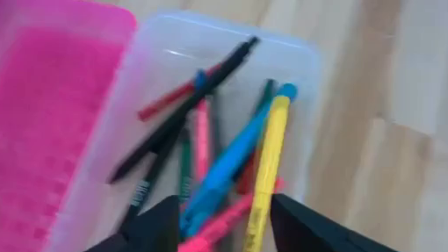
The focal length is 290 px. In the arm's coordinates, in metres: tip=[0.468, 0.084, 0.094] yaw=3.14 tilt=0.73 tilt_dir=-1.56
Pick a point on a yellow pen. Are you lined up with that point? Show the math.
Yellow pen: pixel (260, 196)
Where the gripper would land if lowered straight down: (219, 233)
Error right in the image ~ 0.027 m
Error up in the image ~ 0.023 m
Image right, in the arm's axes = (cos(yaw), sin(yaw)) = (cos(3.14), sin(3.14)) = (-1.000, 0.002)
Image up, in the arm's axes = (-sin(yaw), cos(yaw)) = (-0.002, -1.000)
Move = error right * image right + error up * image up = 0.027 * (-1.000, 0.002) + 0.023 * (-0.002, -1.000) = (-0.027, -0.023) m
New position = tip + move = (0.468, 0.084) + (-0.027, -0.023) = (0.441, 0.061) m
Distance to move = sqrt((-0.027)**2 + (-0.023)**2) = 0.035 m
Lined up (within 0.02 m)? 0.035 >= 0.02, so no
